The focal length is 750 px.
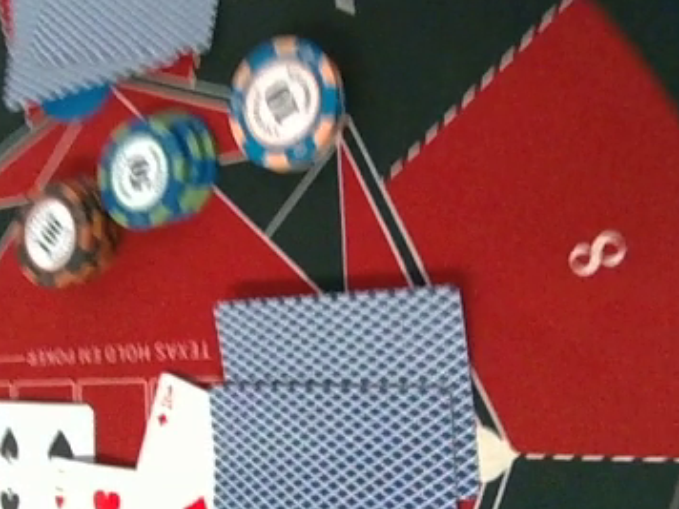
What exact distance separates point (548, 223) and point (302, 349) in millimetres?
86

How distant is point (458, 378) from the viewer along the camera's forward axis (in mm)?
218

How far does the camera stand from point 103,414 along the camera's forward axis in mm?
282

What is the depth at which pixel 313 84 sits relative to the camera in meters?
0.233

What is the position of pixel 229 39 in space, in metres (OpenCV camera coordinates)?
(-0.039, -0.077, 0.265)

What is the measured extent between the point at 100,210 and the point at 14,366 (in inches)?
3.35

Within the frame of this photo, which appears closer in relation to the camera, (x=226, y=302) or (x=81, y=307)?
(x=226, y=302)

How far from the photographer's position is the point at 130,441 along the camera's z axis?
0.275 metres

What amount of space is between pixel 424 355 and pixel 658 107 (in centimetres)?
9.4

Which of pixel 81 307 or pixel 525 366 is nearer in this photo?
pixel 525 366

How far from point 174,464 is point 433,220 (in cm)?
12.7

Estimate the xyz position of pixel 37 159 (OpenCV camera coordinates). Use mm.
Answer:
(-127, -40, 307)

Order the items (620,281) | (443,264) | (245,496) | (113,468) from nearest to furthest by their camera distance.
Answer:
(620,281)
(443,264)
(245,496)
(113,468)

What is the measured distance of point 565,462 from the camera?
205 mm

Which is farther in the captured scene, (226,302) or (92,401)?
(92,401)

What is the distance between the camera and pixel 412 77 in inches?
9.13

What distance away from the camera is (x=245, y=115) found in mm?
243

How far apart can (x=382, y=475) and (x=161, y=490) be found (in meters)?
0.087

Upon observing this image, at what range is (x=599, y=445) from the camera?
0.659ft

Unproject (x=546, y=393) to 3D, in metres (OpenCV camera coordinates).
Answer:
(0.057, 0.039, 0.208)

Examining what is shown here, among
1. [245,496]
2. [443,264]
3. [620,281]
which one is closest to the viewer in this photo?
[620,281]

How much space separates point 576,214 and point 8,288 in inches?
9.12

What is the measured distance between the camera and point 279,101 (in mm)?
238
